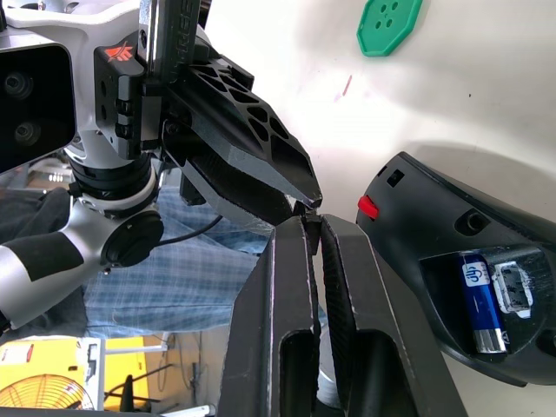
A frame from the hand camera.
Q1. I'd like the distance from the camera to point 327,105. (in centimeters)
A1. I'd say 24.4 centimeters.

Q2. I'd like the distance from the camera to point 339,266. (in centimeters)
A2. I'd say 7.0 centimeters.

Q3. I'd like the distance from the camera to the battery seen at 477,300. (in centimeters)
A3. I'd say 12.2 centimeters.

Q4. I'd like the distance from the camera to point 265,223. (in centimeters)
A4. I'd say 11.5 centimeters.

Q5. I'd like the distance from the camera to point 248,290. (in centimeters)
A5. I'd say 6.7 centimeters.

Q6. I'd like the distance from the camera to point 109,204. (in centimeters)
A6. I'd say 27.6 centimeters.

